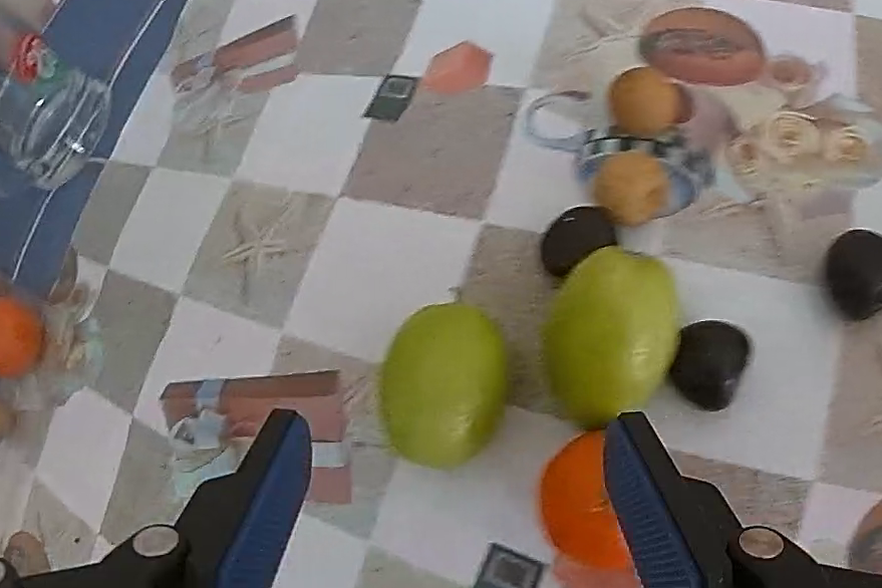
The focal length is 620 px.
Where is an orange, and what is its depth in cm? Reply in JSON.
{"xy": [577, 514], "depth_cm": 14.8}
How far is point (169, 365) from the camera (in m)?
0.254
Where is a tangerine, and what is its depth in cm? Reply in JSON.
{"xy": [8, 332], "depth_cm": 27.0}
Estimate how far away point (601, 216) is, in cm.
19.4
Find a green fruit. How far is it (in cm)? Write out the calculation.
Pixel: (443, 377)
Edges: (443, 304), (443, 468)
Apparent size = 468 − 304 = 164 px
Physical size ≈ 4.9 cm
Depth = focal length × physical size ÷ apparent size = 620 × 4.9 ÷ 164 = 18.5 cm
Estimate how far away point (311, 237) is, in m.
0.252
